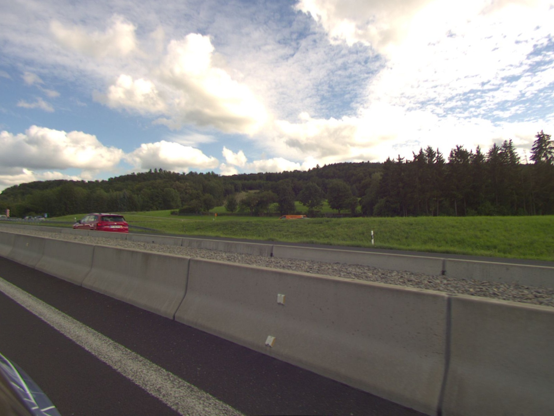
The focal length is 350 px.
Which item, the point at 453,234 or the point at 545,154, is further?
the point at 545,154

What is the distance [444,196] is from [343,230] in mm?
53238

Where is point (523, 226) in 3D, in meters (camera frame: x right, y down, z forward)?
(15.44, 1.11, 20.96)

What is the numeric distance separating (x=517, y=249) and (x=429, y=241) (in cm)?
491

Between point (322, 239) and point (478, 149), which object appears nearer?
point (322, 239)

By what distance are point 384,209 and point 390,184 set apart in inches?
208

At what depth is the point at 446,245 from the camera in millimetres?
19798

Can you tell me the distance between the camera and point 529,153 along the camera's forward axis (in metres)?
73.5

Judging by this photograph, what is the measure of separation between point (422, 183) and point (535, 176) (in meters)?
23.7

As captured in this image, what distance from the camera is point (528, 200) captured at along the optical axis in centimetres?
6772

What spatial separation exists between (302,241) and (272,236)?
7.64 metres

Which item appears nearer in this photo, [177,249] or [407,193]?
[177,249]

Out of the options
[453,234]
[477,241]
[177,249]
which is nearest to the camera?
[177,249]

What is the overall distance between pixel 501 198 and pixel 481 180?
17.3 feet

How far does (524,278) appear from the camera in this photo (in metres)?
4.25

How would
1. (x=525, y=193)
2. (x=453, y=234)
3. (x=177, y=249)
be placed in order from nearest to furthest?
(x=177, y=249), (x=453, y=234), (x=525, y=193)

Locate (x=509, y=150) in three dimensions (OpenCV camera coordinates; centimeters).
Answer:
(4924, -1172, 7066)

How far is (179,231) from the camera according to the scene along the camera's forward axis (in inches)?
1576

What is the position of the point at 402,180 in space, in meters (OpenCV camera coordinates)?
(27.09, -5.79, 73.29)

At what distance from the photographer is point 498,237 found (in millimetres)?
19439

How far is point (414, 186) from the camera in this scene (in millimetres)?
74730

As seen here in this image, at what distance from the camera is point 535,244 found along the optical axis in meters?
17.4

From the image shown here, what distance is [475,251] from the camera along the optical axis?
53.2 feet
